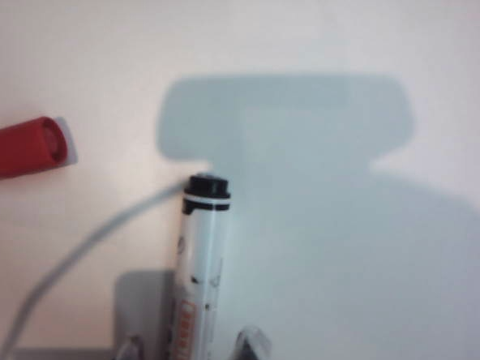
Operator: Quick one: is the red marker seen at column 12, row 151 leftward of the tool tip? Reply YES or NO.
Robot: YES
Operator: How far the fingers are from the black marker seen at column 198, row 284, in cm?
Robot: 2
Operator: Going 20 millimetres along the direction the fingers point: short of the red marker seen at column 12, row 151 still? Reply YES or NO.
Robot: YES
